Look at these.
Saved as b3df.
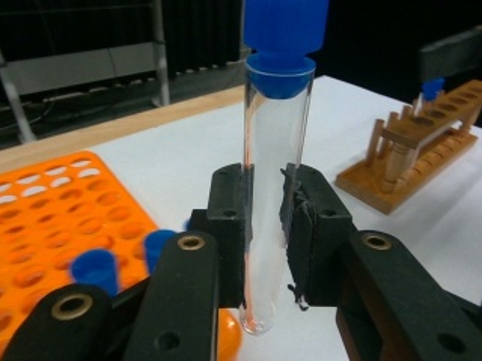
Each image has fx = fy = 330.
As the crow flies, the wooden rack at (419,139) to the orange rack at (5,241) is 13.4 in.
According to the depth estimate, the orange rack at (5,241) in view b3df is 8.7 in from the camera.
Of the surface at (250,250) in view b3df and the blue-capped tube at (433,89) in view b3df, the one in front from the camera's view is the surface at (250,250) in view b3df.
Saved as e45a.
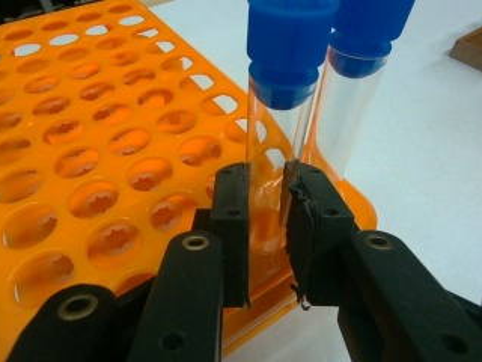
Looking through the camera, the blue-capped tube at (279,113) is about 2.5 in away.
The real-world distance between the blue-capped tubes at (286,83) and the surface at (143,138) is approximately 3.9 in.
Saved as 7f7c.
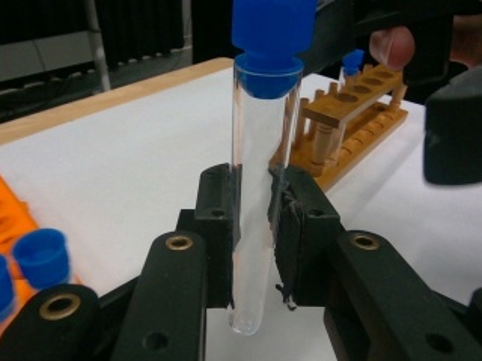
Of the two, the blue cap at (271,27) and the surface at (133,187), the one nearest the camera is the blue cap at (271,27).
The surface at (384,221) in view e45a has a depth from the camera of 6.7 in.
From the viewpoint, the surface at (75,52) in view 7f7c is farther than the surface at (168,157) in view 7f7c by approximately 50.4 in.
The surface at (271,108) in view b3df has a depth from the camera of 2.4 in.
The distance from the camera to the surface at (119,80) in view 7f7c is 84.1 in.
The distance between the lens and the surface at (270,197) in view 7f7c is 3.0 in.
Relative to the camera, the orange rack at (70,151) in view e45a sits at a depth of 5.4 in.
